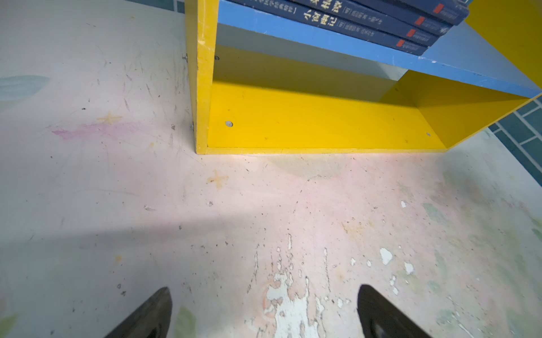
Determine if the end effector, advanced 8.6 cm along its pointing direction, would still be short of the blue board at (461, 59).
yes
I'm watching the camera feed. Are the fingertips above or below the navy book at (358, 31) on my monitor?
below
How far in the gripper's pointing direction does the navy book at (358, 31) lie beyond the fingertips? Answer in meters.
~0.112 m
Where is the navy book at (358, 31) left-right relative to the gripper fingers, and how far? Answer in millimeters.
73 mm right
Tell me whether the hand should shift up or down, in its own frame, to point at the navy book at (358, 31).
up
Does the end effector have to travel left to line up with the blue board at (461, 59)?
no
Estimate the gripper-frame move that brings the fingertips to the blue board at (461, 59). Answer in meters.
0.235 m right, then 0.111 m up, then 0.197 m forward
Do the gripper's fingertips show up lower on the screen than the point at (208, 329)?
no
